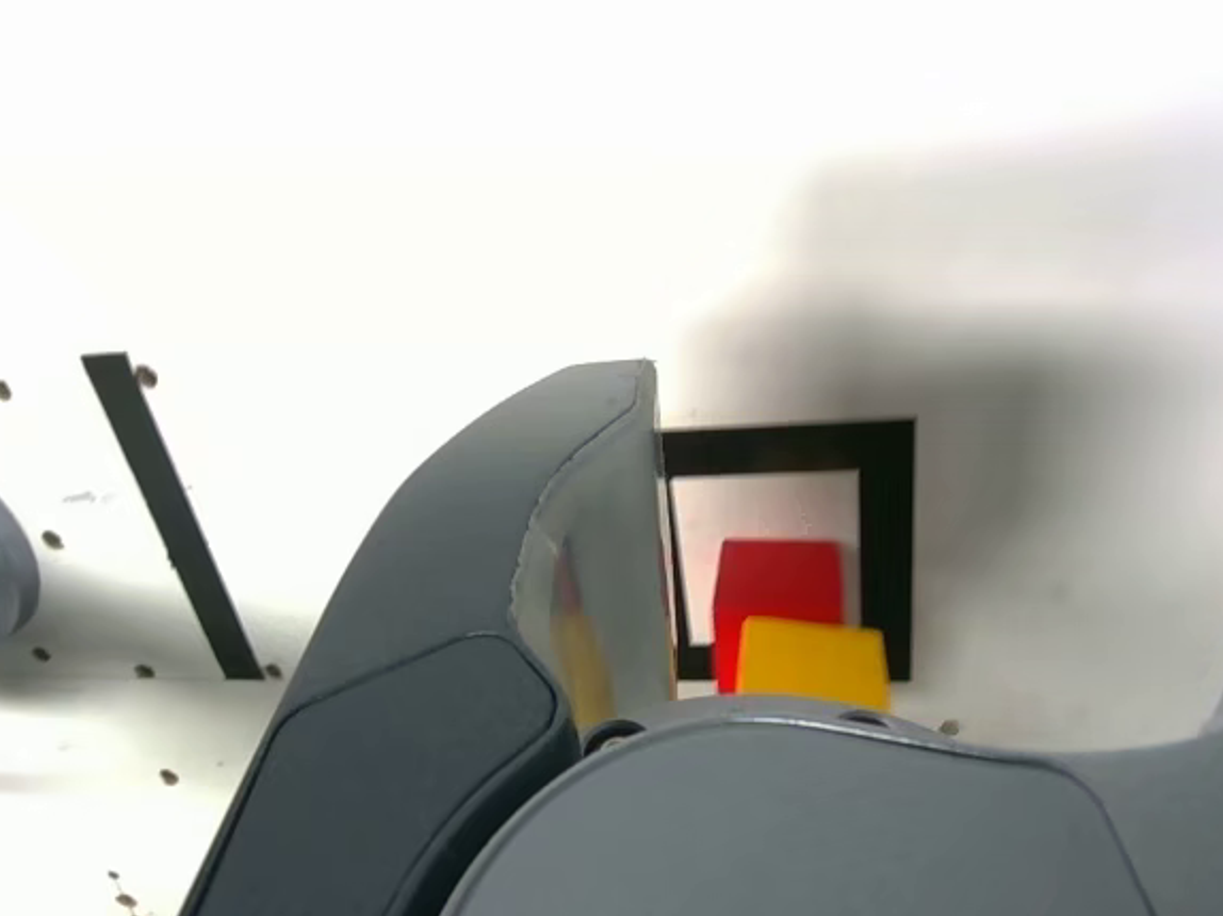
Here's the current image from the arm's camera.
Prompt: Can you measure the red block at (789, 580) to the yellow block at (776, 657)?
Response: 3.2 centimeters.

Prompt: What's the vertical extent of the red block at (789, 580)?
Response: 3.8 centimeters.

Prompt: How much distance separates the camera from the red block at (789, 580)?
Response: 26.5 centimeters.

